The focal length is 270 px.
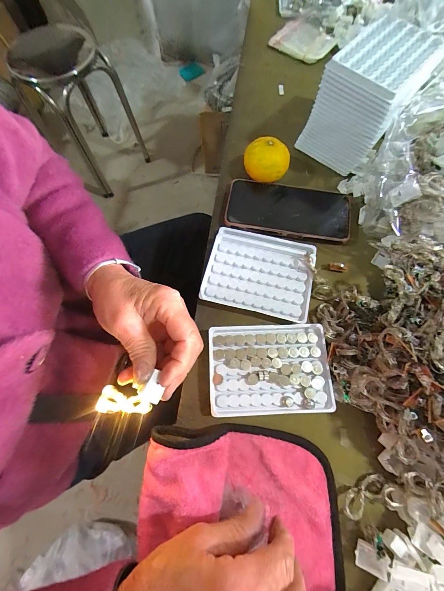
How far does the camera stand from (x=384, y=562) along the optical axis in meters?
0.24

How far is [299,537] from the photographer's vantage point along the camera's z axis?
253mm

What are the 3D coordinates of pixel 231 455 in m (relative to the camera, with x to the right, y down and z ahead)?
(0.010, 0.166, 0.276)

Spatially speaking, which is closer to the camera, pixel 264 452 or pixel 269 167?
pixel 264 452

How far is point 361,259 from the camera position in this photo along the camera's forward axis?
1.171 ft

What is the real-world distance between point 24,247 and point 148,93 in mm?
1460

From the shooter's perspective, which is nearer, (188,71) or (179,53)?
(188,71)

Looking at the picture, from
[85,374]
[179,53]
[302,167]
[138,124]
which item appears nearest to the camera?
[85,374]

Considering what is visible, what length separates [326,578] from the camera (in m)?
0.24

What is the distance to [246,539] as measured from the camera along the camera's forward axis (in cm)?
21.5

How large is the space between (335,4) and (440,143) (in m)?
0.48

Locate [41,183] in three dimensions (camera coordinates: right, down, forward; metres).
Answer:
(-0.204, -0.126, 0.300)

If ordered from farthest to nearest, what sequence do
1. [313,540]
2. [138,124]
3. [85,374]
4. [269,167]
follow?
[138,124] → [269,167] → [85,374] → [313,540]

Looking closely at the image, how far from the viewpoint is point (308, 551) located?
0.25m

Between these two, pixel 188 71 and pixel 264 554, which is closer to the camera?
pixel 264 554

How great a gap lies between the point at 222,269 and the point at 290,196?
173 mm

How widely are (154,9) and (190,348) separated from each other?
1924 mm

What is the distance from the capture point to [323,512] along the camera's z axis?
257 mm

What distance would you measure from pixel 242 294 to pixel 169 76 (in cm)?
156.5

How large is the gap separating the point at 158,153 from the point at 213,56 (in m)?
0.68

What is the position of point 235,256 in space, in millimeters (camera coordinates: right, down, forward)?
(17, -51, 345)

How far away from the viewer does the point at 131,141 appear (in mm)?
1450

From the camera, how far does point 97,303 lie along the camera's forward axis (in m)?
0.25
